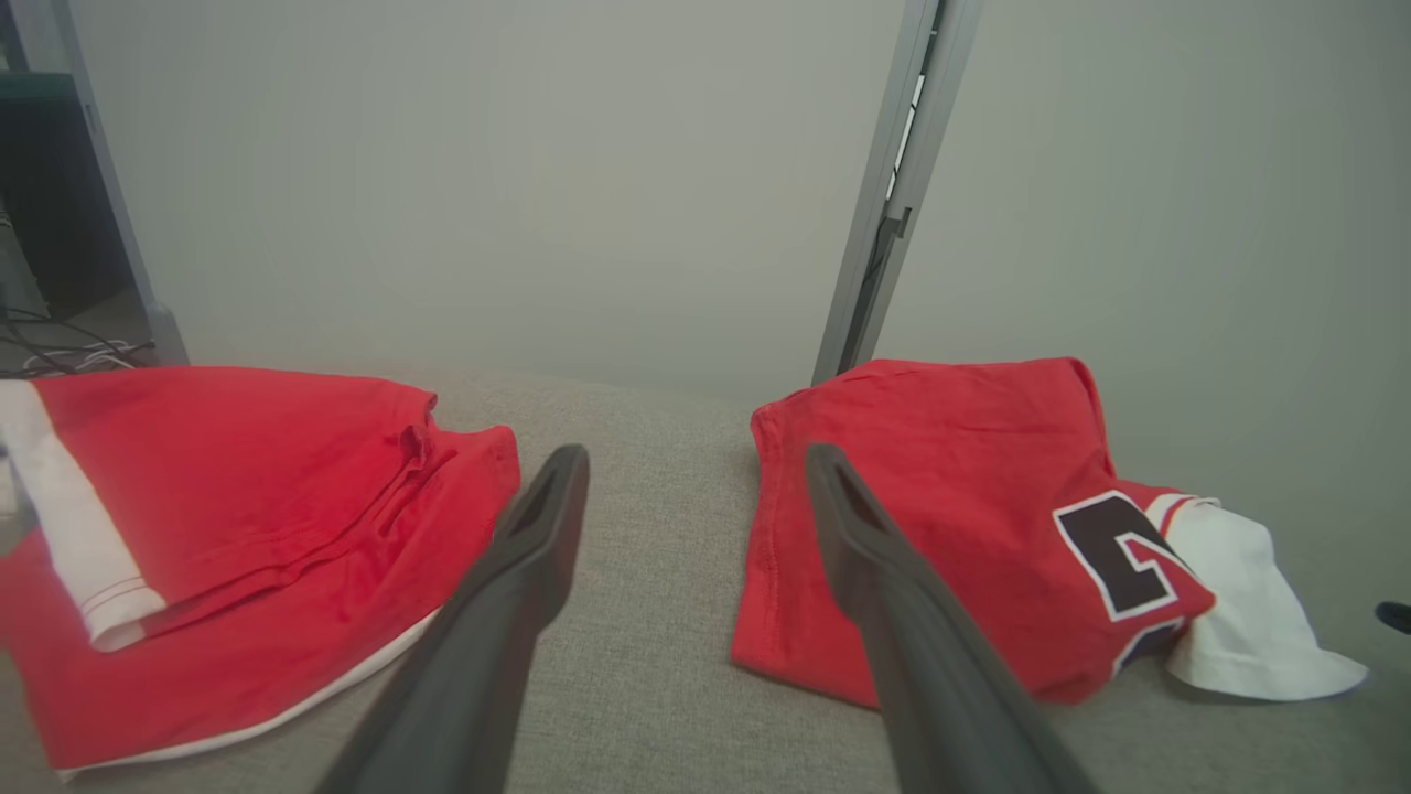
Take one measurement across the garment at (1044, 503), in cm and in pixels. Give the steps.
Real span ≈ 13.9 cm
Opposite edges: (1042, 361), (1048, 698)
Span in pixels = √((1048 − 1042)² + (698 − 361)²) = 337 px
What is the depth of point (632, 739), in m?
0.188
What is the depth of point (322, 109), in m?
0.596
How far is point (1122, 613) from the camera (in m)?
0.181
